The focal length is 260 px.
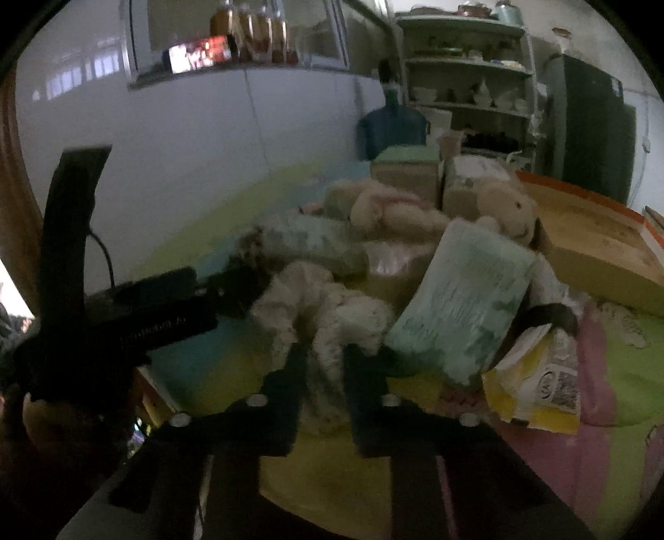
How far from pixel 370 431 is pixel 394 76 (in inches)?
42.76

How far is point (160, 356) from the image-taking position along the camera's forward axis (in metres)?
0.16

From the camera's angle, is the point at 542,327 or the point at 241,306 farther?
the point at 241,306

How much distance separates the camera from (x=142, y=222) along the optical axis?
29.6 centimetres

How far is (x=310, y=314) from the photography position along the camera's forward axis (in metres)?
0.14

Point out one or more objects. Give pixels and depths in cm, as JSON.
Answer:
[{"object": "mint tissue pack", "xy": [457, 299], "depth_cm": 10.6}, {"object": "fluffy cream scrunchie", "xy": [320, 316], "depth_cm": 13.6}]

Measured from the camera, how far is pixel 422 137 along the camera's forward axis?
842 millimetres

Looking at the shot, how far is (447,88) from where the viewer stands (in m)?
1.38

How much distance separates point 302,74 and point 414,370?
2.445 ft

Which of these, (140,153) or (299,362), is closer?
(299,362)

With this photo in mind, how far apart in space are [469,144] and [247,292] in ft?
6.45

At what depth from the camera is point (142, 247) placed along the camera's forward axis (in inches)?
11.93

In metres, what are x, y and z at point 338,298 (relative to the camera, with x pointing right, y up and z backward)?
(0.006, -0.007, -0.136)

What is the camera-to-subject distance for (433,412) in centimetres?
10.5

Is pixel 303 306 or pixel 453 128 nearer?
pixel 303 306

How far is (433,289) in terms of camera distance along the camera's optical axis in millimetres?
114

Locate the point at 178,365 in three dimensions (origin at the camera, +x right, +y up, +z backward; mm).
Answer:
(-105, -58, -153)

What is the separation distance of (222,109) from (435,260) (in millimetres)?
468
